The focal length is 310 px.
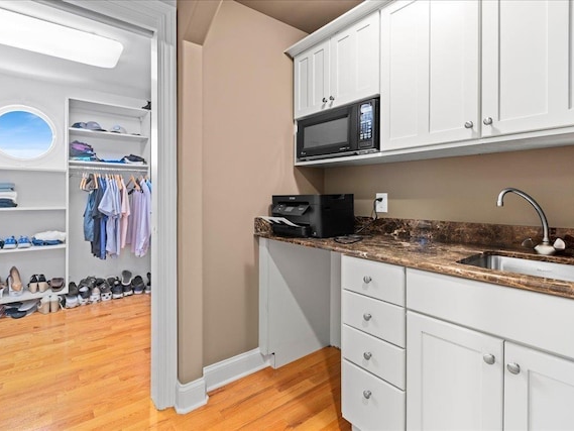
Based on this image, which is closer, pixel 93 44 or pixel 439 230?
pixel 439 230

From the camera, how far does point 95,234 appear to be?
10.6 feet

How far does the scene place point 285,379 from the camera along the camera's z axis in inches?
77.4

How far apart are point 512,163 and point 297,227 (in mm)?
1141

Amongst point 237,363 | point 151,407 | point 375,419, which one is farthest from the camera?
point 237,363

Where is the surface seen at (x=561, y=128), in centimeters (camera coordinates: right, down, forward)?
(101, -32, 117)

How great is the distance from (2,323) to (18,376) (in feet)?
4.00

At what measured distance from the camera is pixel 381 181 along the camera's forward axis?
6.88ft

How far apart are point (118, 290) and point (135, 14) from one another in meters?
2.93

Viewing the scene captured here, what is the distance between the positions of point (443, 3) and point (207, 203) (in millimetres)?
1558

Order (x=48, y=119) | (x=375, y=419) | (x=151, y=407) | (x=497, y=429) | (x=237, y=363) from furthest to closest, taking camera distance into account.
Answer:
(x=48, y=119)
(x=237, y=363)
(x=151, y=407)
(x=375, y=419)
(x=497, y=429)

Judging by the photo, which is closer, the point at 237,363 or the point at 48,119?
the point at 237,363

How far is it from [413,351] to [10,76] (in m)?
4.22

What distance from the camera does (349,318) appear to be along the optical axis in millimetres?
1475

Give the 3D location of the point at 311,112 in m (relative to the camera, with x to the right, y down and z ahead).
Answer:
(0.16, -0.71, 2.11)

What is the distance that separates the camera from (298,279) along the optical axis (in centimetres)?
218

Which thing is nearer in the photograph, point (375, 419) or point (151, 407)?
point (375, 419)

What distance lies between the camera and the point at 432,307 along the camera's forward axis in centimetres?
117

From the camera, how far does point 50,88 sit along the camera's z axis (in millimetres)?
3186

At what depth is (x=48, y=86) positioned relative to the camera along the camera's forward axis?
3.17m

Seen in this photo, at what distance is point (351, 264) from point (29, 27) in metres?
2.63

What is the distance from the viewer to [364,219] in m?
2.18

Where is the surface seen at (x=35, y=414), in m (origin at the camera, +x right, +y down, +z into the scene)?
(-1.35, 1.07, 1.58)
